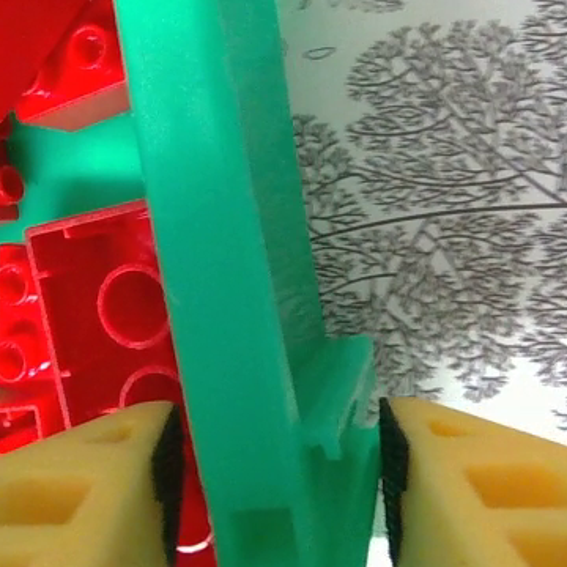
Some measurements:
The gripper-frame move from the fingertips to the green bin at pixel (205,211) is 1 cm left, 4 cm up and 1 cm back.
